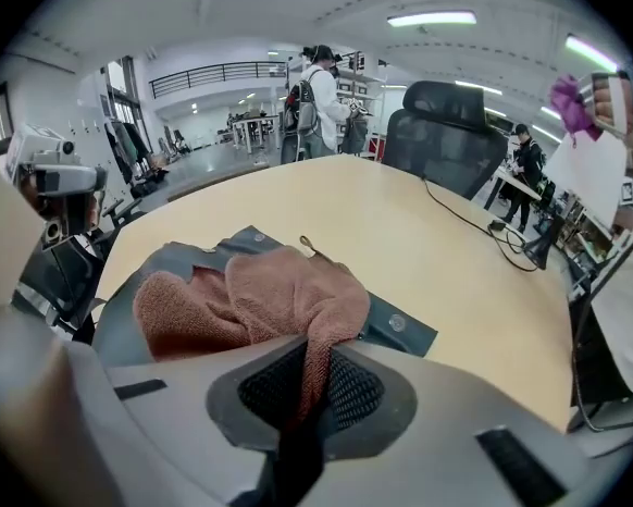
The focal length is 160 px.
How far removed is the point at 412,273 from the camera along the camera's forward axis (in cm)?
21.6

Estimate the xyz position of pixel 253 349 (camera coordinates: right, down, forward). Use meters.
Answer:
(-0.034, 0.052, 0.079)

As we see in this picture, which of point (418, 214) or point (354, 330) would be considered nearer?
point (354, 330)

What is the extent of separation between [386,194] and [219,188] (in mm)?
508

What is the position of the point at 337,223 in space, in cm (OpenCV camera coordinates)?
(4.0, -5.7, 30.7)

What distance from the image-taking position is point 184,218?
34.8 centimetres

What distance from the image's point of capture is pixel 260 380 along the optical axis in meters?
0.06

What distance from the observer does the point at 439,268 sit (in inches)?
8.78

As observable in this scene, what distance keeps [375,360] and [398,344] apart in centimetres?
8.6

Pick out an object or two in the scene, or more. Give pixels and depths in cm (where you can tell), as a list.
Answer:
- backpack (405,329): 14.1 cm
- cloth (245,301)

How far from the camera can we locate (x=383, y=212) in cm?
33.9

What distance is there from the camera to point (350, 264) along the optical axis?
230 millimetres

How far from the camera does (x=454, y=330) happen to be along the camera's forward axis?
0.15m

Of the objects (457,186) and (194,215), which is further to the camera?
(457,186)

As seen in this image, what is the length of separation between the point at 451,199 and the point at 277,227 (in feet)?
1.74

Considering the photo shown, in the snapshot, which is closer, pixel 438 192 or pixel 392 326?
pixel 392 326

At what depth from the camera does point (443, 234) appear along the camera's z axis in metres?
0.29

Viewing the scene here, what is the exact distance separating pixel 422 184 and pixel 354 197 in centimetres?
31.9
